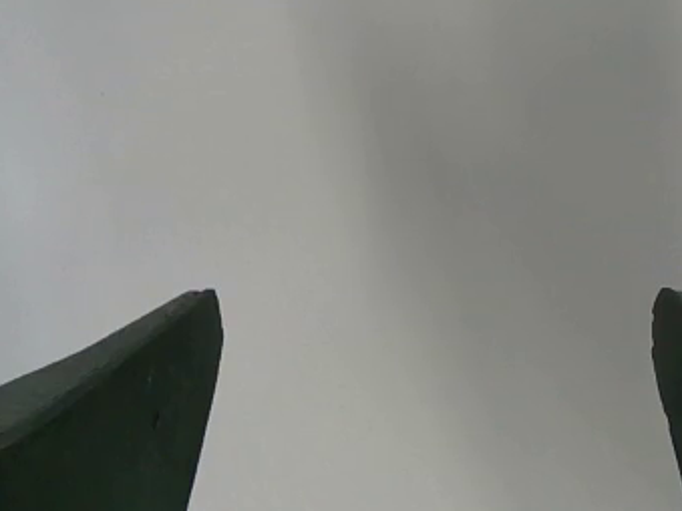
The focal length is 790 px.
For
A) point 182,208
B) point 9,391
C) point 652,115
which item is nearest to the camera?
point 9,391

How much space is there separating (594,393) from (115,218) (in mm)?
273

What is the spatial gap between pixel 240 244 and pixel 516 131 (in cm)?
15.4

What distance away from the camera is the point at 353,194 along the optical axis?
36.1cm

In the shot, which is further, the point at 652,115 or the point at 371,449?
the point at 371,449

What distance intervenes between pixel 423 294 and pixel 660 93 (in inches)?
5.16

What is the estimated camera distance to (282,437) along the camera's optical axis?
0.40 m

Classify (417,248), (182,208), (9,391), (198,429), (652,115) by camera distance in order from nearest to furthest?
(9,391) → (198,429) → (652,115) → (417,248) → (182,208)

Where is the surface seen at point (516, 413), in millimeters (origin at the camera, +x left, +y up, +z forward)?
(-74, -66, 330)

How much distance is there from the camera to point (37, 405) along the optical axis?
0.322 feet

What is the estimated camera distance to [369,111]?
0.35m

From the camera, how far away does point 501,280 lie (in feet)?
1.07

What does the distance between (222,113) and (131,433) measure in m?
0.30

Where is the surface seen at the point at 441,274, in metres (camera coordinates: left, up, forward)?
(-0.044, -0.008, 0.341)

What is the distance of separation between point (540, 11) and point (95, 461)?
25.9 centimetres

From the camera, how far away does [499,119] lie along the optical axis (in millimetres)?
318

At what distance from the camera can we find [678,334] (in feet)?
0.42

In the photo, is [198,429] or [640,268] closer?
[198,429]

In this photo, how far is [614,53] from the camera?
289 mm

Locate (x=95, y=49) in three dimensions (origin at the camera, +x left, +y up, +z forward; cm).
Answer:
(13.2, 11.3, 44.5)

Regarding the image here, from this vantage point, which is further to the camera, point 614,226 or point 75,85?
point 75,85

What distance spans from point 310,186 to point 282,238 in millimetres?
30

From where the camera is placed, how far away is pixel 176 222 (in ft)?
1.39
